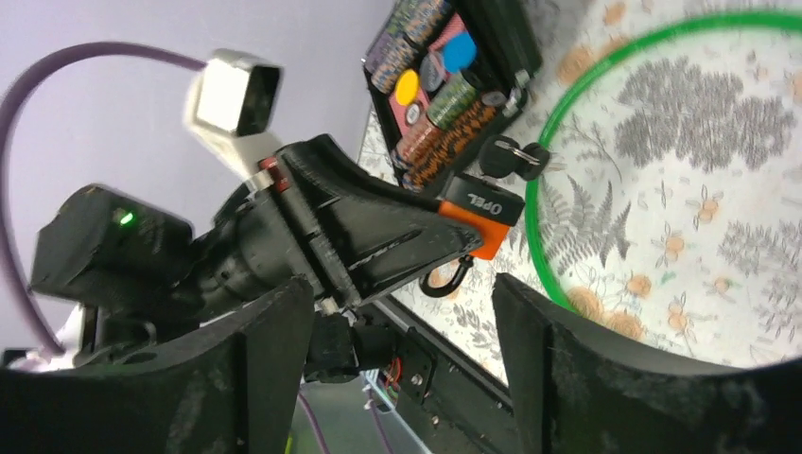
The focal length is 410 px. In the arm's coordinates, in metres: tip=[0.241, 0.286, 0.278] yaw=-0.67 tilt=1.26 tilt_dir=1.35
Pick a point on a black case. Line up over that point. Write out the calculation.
Black case: at (519, 59)
Going straight down, the gripper lands at: (695, 287)
Gap right in the image ~ -0.093 m
Gap up in the image ~ 0.207 m
Image right, in the arm's axes = (cos(yaw), sin(yaw)) = (cos(-0.67), sin(-0.67)) = (0.784, -0.621)
Image up, in the arm's axes = (-sin(yaw), cos(yaw)) = (0.621, 0.784)
Move = gap right * image right + gap up * image up = -0.093 * (0.784, -0.621) + 0.207 * (0.621, 0.784) = (0.056, 0.220) m
New position = tip + move = (0.241, 0.286) + (0.056, 0.220) = (0.297, 0.506) m
Length of the move = sqrt(0.056**2 + 0.220**2) = 0.227 m
Lined up before moving (within 0.02 m)? 0.227 >= 0.02, so no
